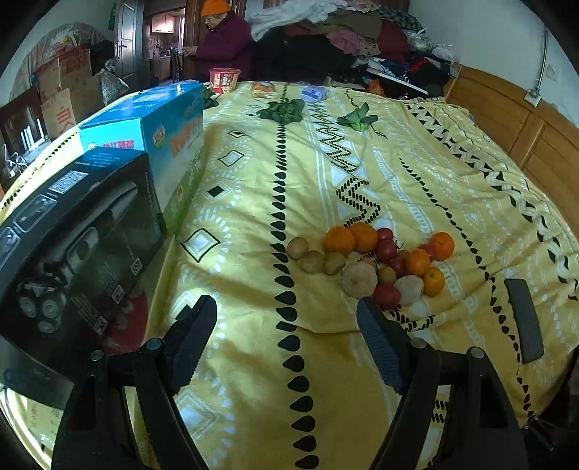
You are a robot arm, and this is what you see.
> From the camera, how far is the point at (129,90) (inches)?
48.3 inches, roughly.
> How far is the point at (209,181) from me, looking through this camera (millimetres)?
Around 311 millimetres.
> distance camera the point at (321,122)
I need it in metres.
0.593 metres from the camera.
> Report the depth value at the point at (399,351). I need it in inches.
Close to 2.6 inches.
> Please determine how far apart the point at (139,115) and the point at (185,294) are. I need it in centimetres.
Roughly 15.9 centimetres.
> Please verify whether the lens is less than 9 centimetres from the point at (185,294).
No.
